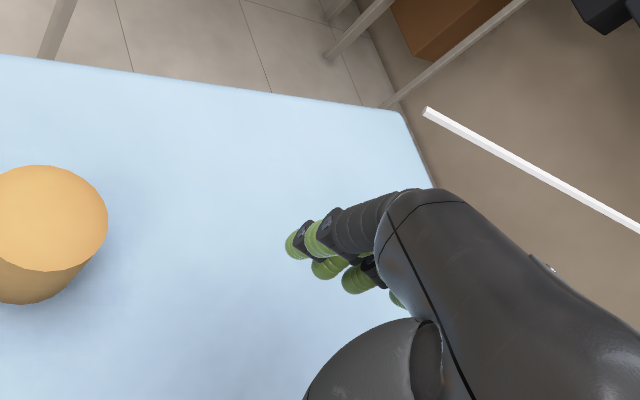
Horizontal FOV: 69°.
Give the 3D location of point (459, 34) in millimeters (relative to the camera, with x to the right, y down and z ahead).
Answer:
(536, -636, 1799)

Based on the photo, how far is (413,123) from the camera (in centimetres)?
219.8

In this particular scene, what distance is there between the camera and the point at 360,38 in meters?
2.28

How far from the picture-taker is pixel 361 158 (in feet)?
1.67

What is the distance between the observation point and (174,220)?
1.085 ft

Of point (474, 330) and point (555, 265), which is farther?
point (555, 265)

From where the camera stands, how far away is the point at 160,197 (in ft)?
1.09

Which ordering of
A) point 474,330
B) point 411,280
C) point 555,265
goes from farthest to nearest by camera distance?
point 555,265
point 411,280
point 474,330

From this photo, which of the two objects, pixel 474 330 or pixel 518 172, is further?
pixel 518 172

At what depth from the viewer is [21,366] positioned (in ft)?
0.78

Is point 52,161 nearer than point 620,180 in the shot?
Yes

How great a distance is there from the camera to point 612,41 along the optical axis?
5.281 feet

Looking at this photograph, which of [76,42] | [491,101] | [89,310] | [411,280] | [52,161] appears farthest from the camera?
[491,101]

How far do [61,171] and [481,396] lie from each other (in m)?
0.23

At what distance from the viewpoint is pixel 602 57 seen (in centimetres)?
163.3

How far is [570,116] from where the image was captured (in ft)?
5.62

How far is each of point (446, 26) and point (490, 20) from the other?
179 mm

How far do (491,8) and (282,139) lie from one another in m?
1.56

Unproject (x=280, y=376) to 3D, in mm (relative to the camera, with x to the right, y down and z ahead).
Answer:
(-28, 124, 330)

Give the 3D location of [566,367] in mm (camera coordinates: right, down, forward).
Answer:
(37, 25, 71)

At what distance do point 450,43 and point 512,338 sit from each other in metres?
1.93

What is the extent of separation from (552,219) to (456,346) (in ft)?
6.21

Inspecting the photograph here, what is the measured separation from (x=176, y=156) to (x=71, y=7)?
80.0 cm
